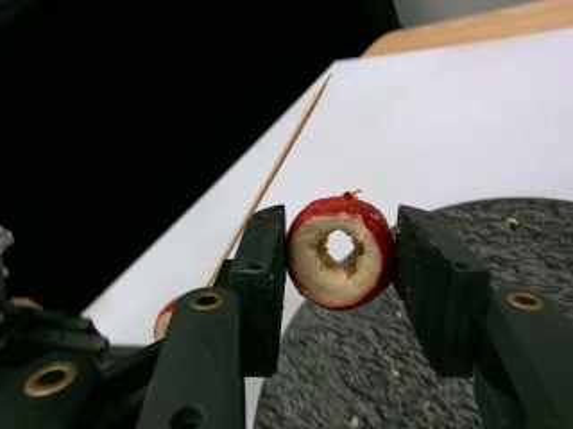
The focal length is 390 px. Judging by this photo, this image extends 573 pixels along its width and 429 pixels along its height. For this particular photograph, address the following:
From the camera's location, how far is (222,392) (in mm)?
50

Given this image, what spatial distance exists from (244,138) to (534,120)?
1.225 metres

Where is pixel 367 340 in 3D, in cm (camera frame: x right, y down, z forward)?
(4.4, 6.8, 20.6)

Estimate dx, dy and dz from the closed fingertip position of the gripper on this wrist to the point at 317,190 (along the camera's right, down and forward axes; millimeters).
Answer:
(15, -29, 250)

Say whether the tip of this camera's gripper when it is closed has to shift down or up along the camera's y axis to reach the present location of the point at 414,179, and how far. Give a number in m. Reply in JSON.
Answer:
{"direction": "up", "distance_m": 0.033}

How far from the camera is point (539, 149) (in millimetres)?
237

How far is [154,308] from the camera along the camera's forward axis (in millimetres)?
393

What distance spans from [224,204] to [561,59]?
0.350m

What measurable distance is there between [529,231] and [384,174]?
14.4 cm

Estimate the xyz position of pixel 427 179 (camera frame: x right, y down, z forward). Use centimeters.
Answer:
(10.4, -2.6, 28.2)

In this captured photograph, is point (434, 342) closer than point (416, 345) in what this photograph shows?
Yes

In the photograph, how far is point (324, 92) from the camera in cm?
52.1

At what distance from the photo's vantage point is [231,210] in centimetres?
44.1

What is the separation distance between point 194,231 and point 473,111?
0.320 meters

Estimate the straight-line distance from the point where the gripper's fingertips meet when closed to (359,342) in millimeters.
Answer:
118

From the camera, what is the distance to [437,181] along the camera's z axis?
0.273m

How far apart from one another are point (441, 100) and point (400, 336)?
9.15 inches

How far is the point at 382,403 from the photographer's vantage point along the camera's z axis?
18.1 centimetres

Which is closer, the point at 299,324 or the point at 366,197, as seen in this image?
the point at 299,324

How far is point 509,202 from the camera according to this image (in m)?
0.197

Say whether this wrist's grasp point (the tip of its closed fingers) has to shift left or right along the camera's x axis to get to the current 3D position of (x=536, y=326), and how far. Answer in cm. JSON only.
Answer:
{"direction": "right", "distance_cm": 2.4}

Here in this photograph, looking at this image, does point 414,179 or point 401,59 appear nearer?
point 414,179

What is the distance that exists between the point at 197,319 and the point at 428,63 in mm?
416

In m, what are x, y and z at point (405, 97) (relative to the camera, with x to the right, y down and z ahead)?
(0.119, -0.117, 0.381)

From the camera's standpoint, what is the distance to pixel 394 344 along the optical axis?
197mm

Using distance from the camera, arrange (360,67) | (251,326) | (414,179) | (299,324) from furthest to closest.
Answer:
(360,67), (414,179), (299,324), (251,326)

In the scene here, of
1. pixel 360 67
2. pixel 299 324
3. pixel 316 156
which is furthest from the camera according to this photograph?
pixel 360 67
